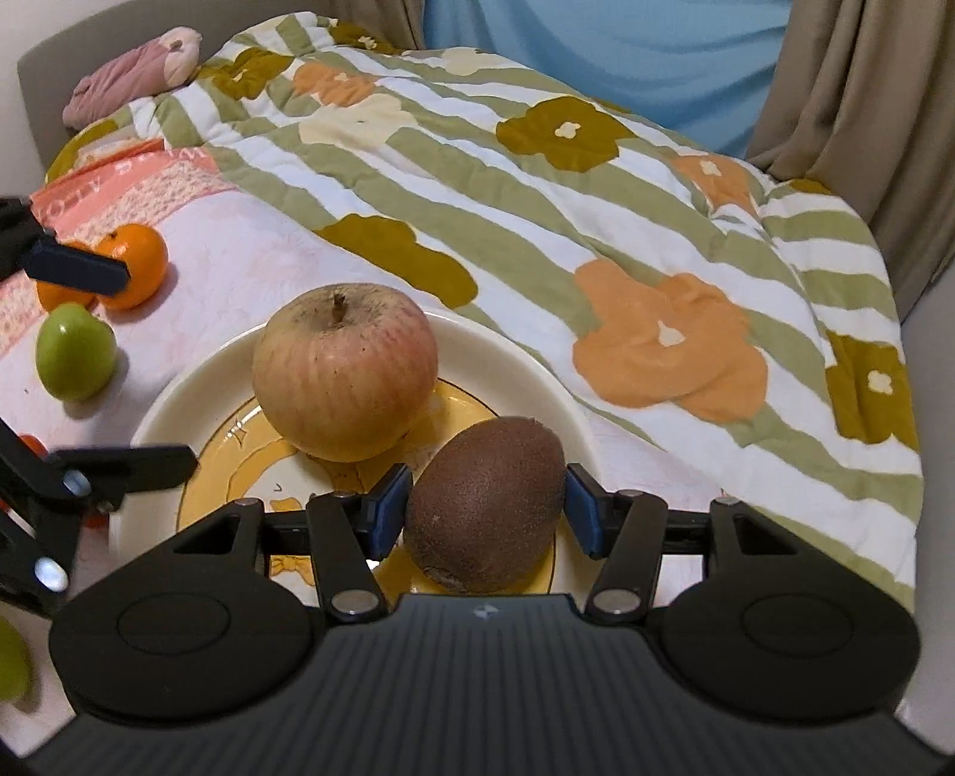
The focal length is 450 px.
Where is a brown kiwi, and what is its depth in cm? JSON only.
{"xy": [485, 505], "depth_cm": 11.6}
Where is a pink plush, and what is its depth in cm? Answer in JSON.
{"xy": [164, 63], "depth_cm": 65.6}
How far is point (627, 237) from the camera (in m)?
0.59
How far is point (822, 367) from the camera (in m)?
0.47
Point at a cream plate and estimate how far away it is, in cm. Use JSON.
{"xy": [207, 410], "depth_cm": 17.5}
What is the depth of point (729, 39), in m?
0.80
